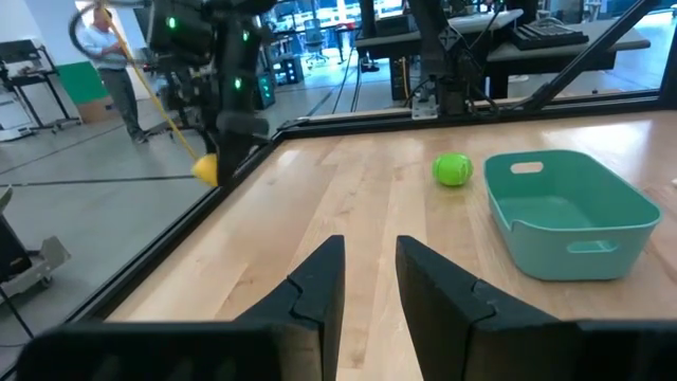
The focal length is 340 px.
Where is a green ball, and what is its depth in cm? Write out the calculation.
Pixel: (452, 165)
Edges: (433, 169), (472, 169)
Size in pixels = 472 - 433 = 39 px
Physical size ≈ 4.9 cm
Distance from the camera = focal length · physical size / size in pixels = 340 · 4.9 / 39 = 42.7 cm
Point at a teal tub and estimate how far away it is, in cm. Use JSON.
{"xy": [577, 220], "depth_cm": 34.2}
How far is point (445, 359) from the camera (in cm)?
7.0
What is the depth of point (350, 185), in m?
0.50
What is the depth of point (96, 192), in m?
2.84
